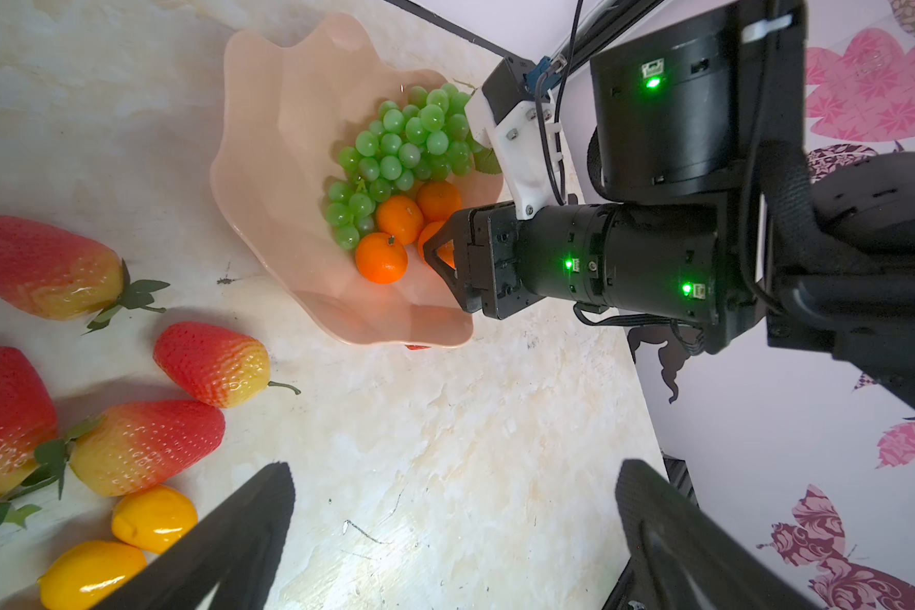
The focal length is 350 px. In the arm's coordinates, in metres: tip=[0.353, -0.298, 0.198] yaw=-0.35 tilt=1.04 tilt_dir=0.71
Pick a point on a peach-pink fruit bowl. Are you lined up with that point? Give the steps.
Peach-pink fruit bowl: pixel (274, 99)
Where the gripper would land if it went straight down: (271, 457)
Gap right in the picture ≈ -0.049 m
Gap up in the picture ≈ 0.224 m
Picture right, in the arm's axes = (cos(yaw), sin(yaw)) = (cos(-0.35), sin(-0.35)) = (0.939, -0.343)
Picture up, in the arm's axes = (-sin(yaw), cos(yaw)) = (0.343, 0.939)
Move = gap right × picture right + gap up × picture up = -0.049 × (0.939, -0.343) + 0.224 × (0.343, 0.939) = (0.031, 0.227) m
Target = tip + move = (0.353, -0.298) + (0.031, 0.227) = (0.384, -0.071) m
Distance to move = √(0.031² + 0.227²) = 0.229 m
Lined up (within 0.02 m)? 0.229 ≥ 0.02, so no
